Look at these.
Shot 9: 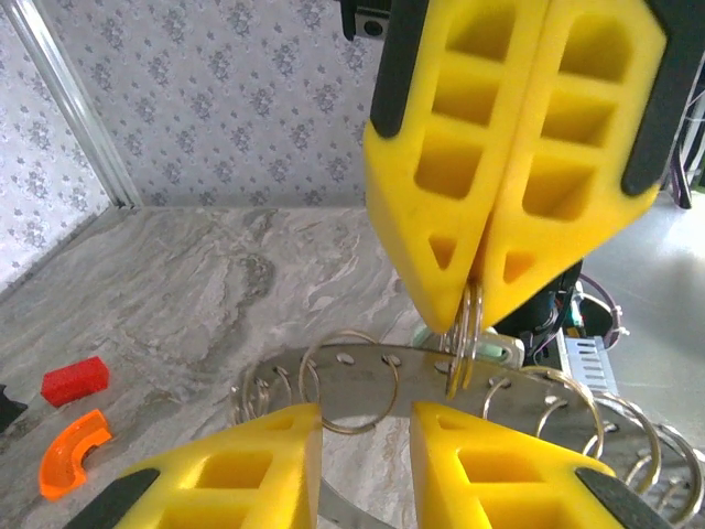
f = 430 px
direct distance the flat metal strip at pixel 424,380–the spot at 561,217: 2.0 inches
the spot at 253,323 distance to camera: 22.0 inches
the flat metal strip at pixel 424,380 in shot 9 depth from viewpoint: 4.2 inches
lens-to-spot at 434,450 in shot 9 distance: 2.8 inches
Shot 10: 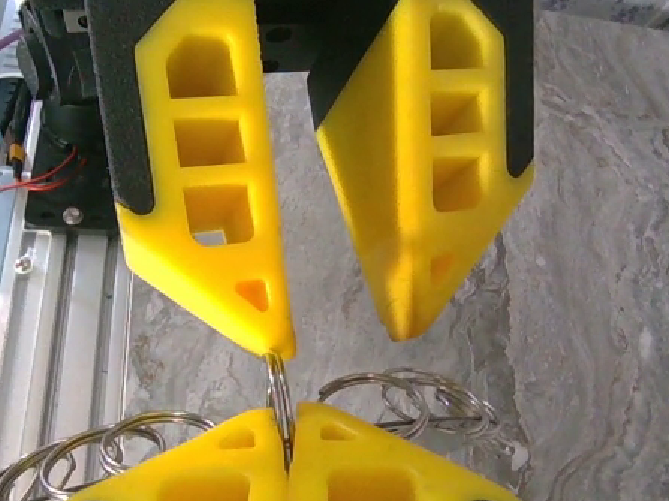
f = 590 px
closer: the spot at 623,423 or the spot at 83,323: the spot at 83,323
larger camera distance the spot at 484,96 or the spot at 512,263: the spot at 512,263
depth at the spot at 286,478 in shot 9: 2.5 inches
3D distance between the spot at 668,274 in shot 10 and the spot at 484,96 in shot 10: 22.7 inches
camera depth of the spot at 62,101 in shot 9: 30.8 inches
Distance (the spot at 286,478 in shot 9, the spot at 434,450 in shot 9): 0.9 inches
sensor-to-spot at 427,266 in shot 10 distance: 4.3 inches
